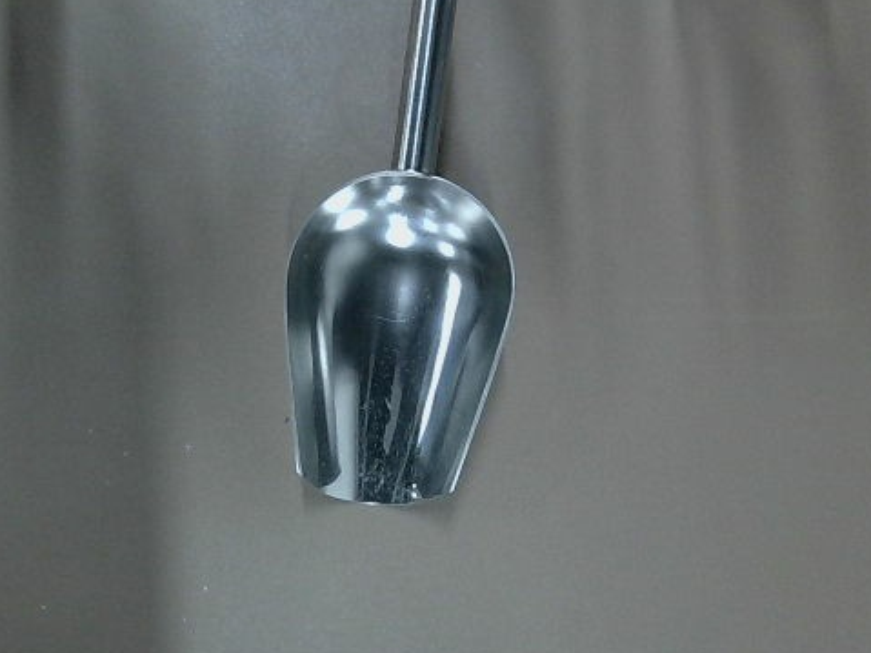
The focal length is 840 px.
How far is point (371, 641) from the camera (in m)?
0.383
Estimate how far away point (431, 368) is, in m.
0.362
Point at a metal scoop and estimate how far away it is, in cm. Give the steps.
Pixel: (402, 264)
Edge pixels: (309, 217), (498, 229)
Apparent span = √((498 − 309)² + (229 − 217)²) = 189 px
Real span ≈ 7.9 cm
Depth = focal length × real span / apparent span = 840 × 7.9 / 189 = 35.1 cm
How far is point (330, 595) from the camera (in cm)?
38.2
